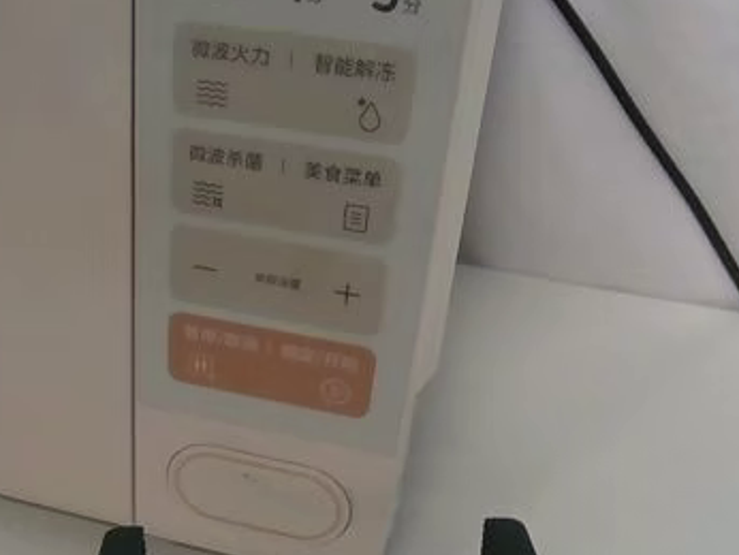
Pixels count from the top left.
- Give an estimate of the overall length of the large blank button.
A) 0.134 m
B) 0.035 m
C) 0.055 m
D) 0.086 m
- C)
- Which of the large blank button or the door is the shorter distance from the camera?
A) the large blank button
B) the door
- B)
